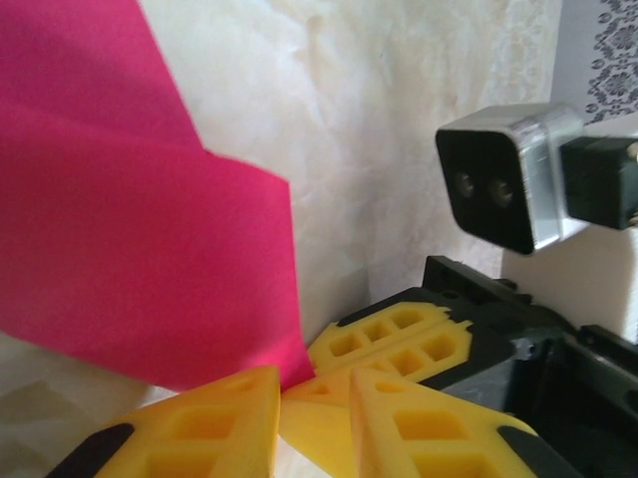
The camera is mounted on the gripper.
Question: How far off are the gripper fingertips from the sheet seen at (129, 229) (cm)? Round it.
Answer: 5 cm.

